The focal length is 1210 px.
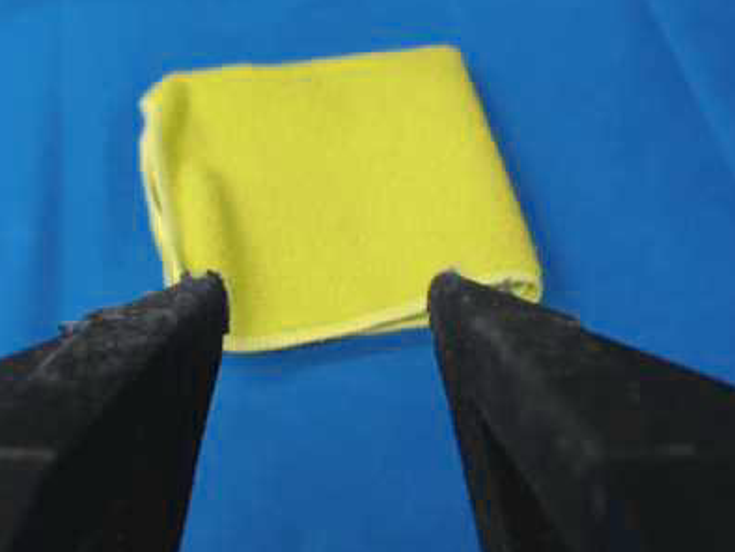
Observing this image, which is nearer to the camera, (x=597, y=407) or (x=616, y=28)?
(x=597, y=407)

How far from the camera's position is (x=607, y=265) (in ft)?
1.546

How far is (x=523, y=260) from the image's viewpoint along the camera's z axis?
18.01 inches

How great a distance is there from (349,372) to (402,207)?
0.245 ft

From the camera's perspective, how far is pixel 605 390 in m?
0.104

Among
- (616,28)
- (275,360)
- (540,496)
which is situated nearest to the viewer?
(540,496)

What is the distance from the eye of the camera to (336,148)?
50.3 centimetres

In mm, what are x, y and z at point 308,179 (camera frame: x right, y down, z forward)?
(-24, -39, 490)

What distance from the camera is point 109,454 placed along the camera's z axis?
0.105m

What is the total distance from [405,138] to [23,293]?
16.8cm

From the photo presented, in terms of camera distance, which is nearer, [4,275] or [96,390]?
[96,390]

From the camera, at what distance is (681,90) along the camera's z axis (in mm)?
538

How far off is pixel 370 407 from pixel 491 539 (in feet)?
0.978

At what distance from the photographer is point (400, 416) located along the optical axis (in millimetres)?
428

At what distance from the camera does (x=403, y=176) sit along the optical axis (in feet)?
1.611

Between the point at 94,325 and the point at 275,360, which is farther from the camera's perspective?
the point at 275,360

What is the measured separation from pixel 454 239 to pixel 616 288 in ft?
0.210

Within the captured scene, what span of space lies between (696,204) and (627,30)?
0.115m

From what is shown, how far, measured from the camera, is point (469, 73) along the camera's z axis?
1.810 ft

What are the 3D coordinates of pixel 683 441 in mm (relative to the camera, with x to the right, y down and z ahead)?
(24, 12, 92)

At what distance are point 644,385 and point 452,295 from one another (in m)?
0.048

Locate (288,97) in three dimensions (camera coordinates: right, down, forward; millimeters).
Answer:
(-34, -77, 524)

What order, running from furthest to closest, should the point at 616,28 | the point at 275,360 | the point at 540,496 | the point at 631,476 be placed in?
the point at 616,28, the point at 275,360, the point at 540,496, the point at 631,476
